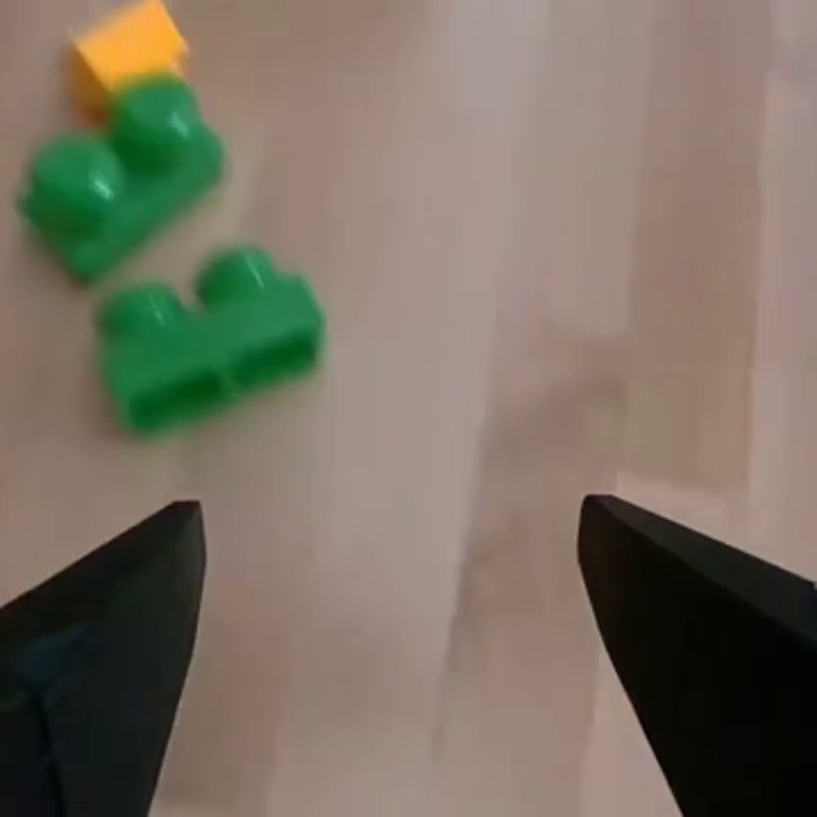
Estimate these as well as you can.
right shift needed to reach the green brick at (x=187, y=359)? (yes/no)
No
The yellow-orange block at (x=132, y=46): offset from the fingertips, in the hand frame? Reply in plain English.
Move the gripper 67 mm to the left, 82 mm up and 160 mm forward.
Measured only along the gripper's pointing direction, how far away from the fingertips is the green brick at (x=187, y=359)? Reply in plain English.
97 mm from the fingertips.
